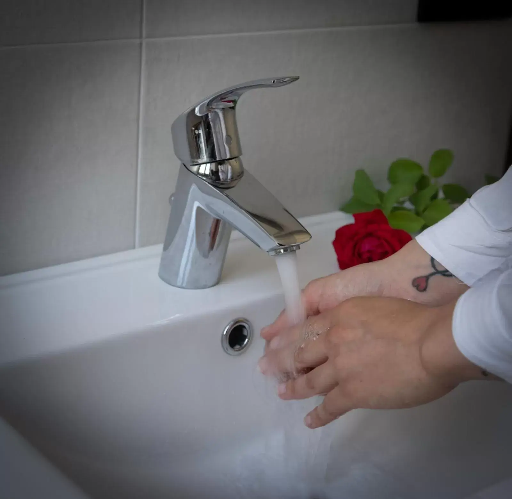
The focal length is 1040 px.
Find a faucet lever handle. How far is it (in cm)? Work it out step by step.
Pixel: (215, 124)
Edge pixels: (178, 156), (298, 76)
Size in the image = sqrt((298 - 178)**2 + (156 - 76)**2) = 144 px
Real size ~ 11.0 cm
Distance from the camera = focal length * real size / size in the image = 1040 * 11.0 / 144 = 79.4 cm
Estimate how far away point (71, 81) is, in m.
0.841
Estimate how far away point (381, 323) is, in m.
0.753
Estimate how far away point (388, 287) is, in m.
0.880
